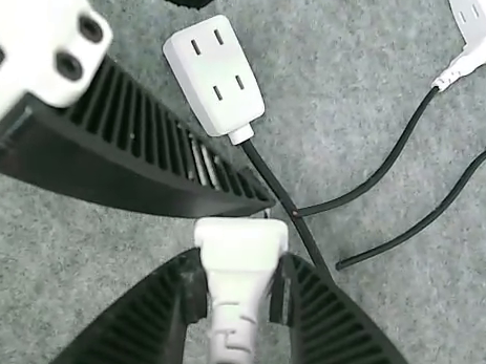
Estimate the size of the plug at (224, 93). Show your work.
Actual size ~ 6.0 cm
Edge pixels: (191, 26), (247, 139)
Size in the image = sqrt((247 - 191)**2 + (139 - 26)**2) = 126 px
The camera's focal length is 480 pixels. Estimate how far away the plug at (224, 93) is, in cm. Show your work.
Distance from the camera = focal length * actual size / size in the image = 480 * 6.0 / 126 = 22.9 cm
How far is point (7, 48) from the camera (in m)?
0.080
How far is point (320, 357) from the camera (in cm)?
9.2
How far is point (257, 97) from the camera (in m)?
0.233
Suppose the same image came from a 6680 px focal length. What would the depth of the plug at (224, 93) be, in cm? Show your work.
Distance from the camera = focal length * actual size / size in the image = 6680 * 6.0 / 126 = 318.1 cm
